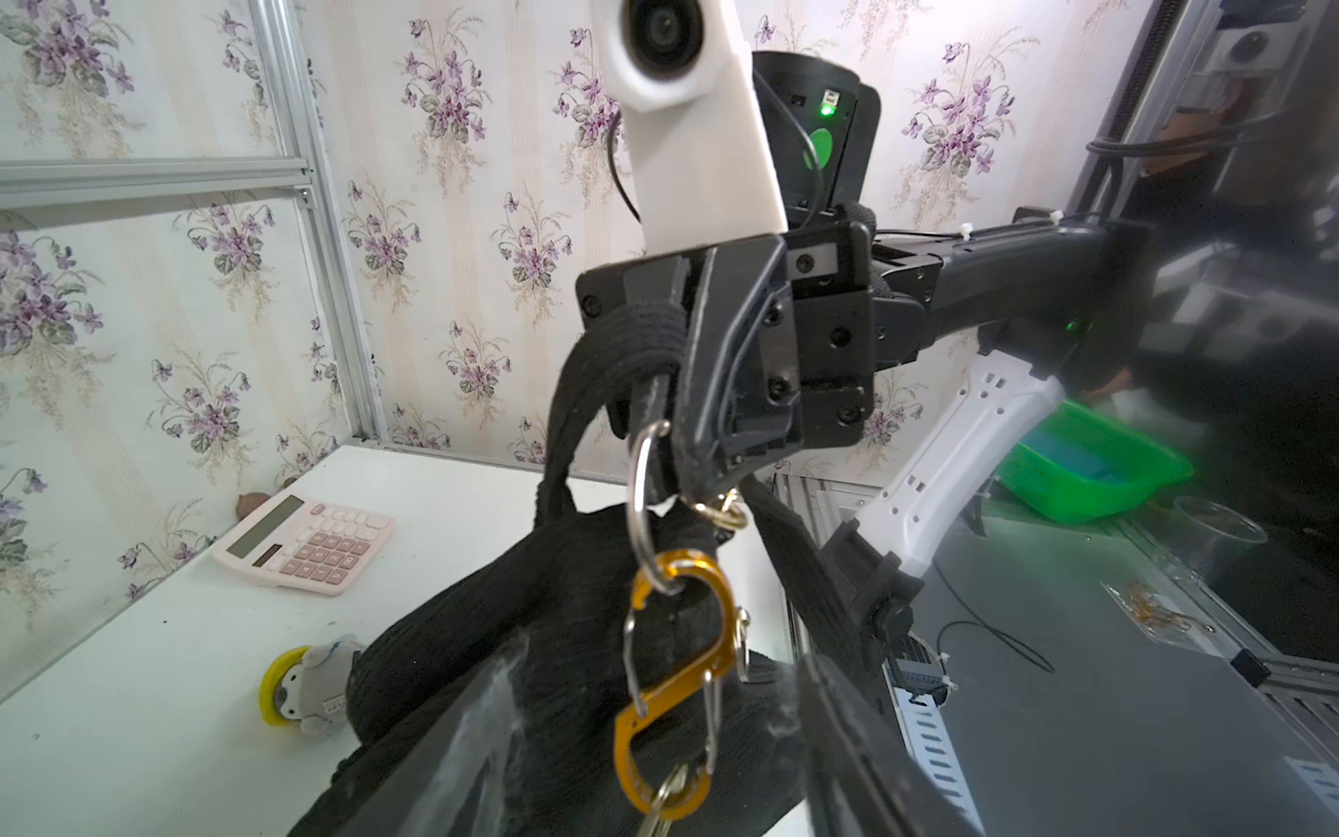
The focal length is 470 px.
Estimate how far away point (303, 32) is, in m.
0.623
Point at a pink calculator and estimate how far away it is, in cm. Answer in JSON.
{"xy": [304, 545], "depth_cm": 55.4}
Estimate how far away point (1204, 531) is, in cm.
64.3
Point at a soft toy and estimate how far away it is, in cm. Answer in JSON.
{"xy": [304, 681], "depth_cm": 38.7}
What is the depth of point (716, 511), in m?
0.104
